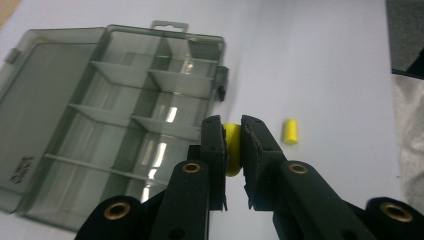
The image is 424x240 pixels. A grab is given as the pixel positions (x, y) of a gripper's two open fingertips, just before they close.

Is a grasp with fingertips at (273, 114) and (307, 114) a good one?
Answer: No

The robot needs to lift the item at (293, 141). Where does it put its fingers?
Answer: [[272, 130], [307, 134]]

